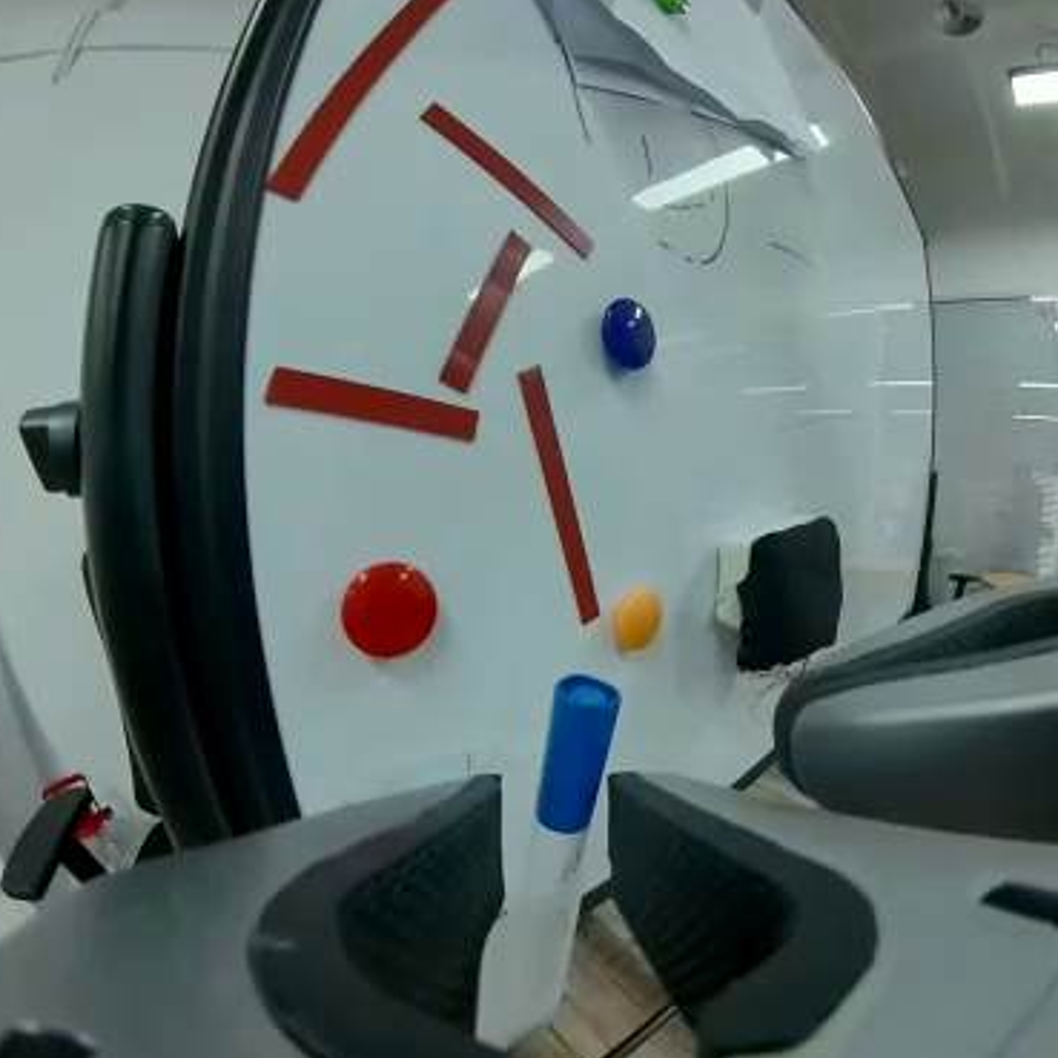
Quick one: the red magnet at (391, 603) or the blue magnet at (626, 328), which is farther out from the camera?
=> My answer is the blue magnet.
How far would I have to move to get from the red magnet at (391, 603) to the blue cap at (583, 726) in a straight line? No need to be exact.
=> Somewhere around 7 cm.
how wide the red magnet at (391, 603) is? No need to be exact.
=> Looks like 3 cm.
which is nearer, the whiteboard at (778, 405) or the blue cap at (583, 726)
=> The blue cap is closer.
